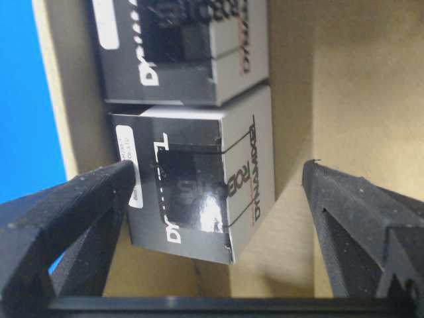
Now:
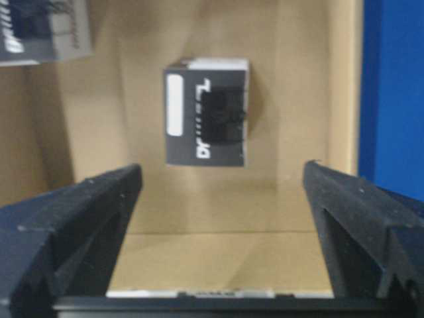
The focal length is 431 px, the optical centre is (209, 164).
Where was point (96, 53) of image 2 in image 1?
[273, 73]
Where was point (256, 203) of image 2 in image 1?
out of view
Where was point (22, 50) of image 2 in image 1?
[161, 84]
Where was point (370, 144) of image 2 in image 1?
out of view
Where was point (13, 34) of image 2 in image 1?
[149, 58]
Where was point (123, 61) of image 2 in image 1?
[316, 86]
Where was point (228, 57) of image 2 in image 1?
out of view
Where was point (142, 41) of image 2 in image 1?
[353, 55]
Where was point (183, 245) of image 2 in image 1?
out of view
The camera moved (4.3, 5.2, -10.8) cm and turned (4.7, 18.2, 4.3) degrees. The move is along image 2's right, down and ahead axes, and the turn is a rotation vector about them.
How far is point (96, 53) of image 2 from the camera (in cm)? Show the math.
Same point in image 1: (273, 73)
Lens distortion: small
With the camera's turn undone = (273, 73) rotated by (-4.7, -18.2, -4.3) degrees = (129, 110)
Disparity in y = 110 − 53 = 57 px
Pixels from centre = 110 − 164 = -54 px
Depth = (focal length × move down − pixels from centre × move ahead) / disparity = (431 × 5.2 − (-54) × (-10.8)) / 57 = (2241.2 − 583.2) / 57 = 1658 / 57 = 29.1 cm
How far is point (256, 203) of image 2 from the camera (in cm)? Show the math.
Same point in image 1: out of view, so can't triangulate
Depth by eye ≈ 31.6 cm
